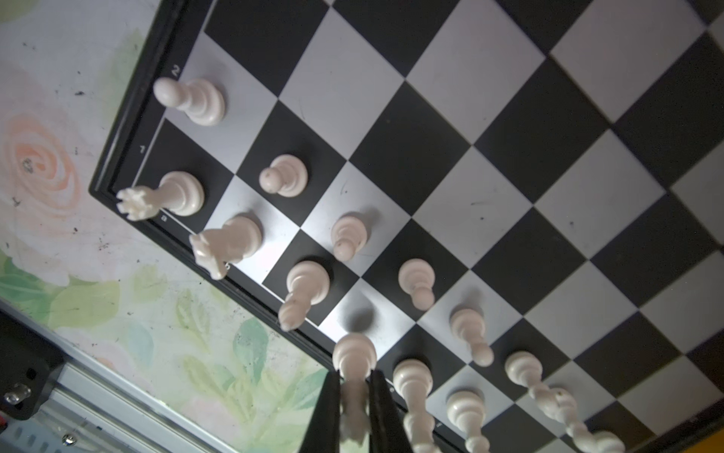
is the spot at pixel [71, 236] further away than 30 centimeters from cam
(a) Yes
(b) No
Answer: (b)
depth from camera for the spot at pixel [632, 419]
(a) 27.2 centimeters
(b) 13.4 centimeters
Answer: (b)
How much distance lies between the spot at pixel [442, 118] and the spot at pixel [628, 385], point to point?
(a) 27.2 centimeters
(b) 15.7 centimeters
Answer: (b)
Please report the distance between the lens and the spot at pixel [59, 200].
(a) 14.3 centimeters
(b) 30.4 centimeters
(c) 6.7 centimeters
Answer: (a)
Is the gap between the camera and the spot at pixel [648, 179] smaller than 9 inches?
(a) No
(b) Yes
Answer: (b)
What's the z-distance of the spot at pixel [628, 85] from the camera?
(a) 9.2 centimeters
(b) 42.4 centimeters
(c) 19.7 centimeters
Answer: (a)
